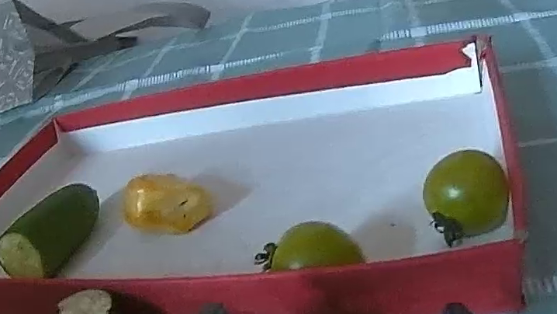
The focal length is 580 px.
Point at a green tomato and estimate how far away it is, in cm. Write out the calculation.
Position in the image: (465, 193)
Edge pixels: (451, 153), (481, 233)
Size in the image = √((481 - 451)² + (233 - 153)²) = 85 px
Actual size ≈ 3.5 cm
Depth = focal length × actual size / size in the image = 580 × 3.5 / 85 = 23.9 cm
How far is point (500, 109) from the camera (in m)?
0.26
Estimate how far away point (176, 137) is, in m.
0.39
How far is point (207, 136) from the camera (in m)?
0.38
